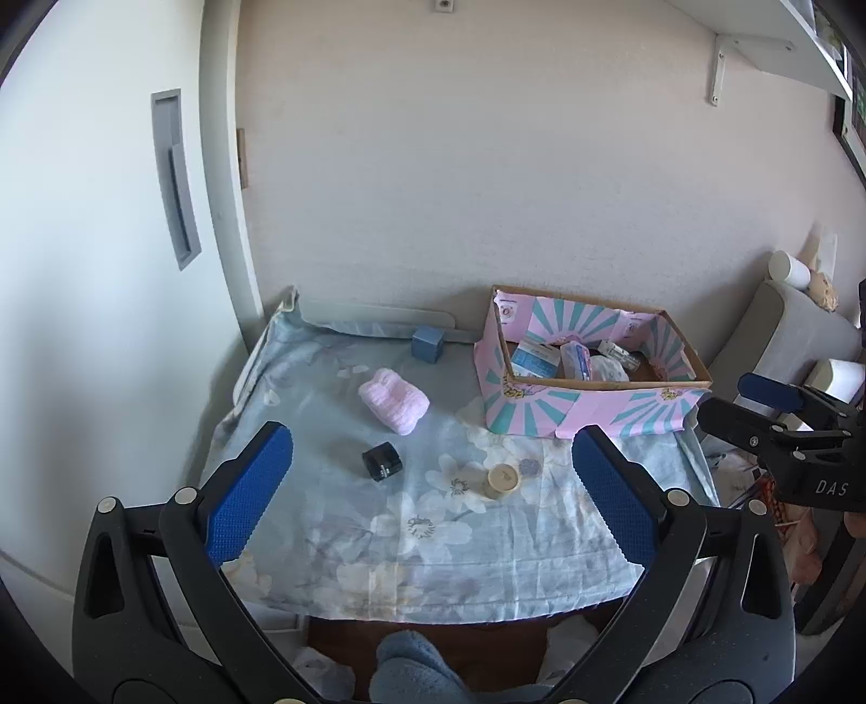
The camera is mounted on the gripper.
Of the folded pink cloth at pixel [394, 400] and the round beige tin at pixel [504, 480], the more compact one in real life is the round beige tin.
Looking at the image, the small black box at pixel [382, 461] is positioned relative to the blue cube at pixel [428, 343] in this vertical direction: down.
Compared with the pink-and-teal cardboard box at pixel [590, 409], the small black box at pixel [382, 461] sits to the left in the photo.
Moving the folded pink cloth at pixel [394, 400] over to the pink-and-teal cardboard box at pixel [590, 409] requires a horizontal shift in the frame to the right.
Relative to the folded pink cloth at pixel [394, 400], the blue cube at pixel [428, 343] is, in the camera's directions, 1.5 inches to the right, 2.7 inches up and 3.7 inches forward.
